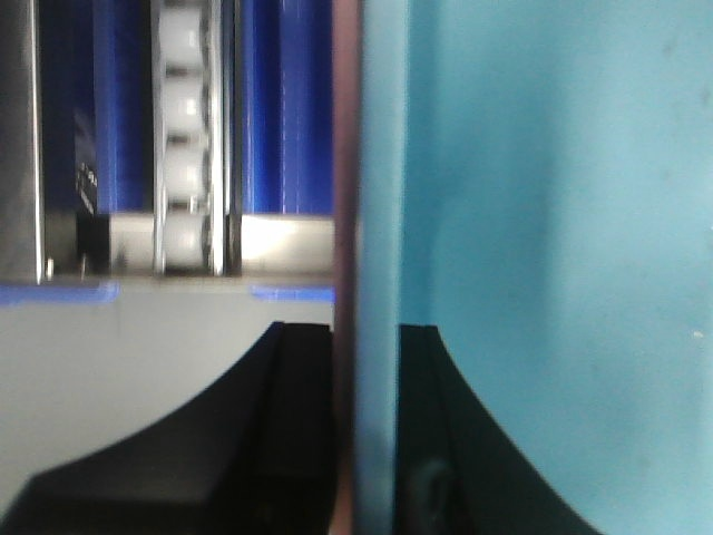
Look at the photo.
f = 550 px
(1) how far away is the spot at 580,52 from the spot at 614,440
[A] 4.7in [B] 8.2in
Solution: [A]
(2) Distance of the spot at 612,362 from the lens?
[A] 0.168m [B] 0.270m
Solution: [A]
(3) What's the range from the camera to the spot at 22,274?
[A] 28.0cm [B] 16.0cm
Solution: [A]
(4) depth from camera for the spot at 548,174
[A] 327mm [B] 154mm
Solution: [B]
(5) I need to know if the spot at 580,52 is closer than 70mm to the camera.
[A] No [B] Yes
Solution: [A]
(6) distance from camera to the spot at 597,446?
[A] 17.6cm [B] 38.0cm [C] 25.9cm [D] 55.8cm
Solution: [A]
